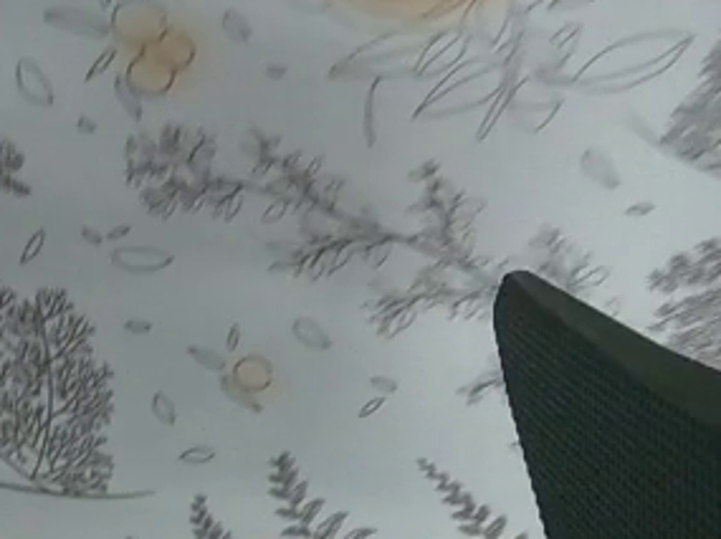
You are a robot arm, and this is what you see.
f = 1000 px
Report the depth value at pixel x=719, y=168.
About 192 mm from the camera.
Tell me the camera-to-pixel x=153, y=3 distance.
The depth is 170 mm.
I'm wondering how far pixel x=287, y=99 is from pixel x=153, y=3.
Approximately 30 mm.
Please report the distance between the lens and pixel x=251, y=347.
Roughly 195 mm.
